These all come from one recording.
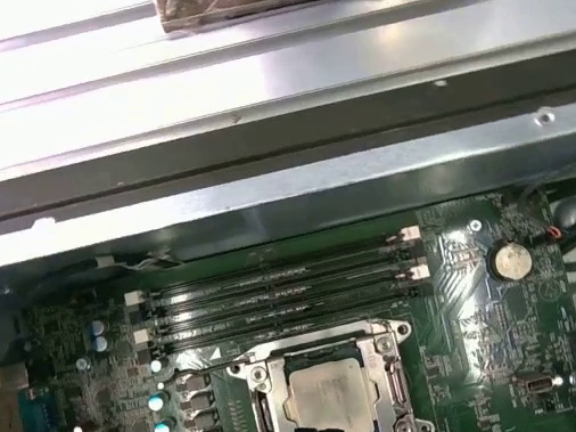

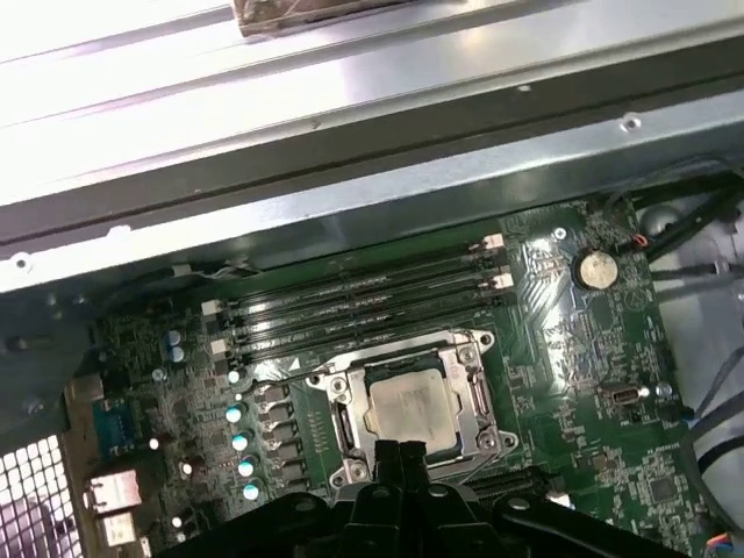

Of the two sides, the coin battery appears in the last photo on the right.
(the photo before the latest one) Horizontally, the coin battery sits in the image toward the right.
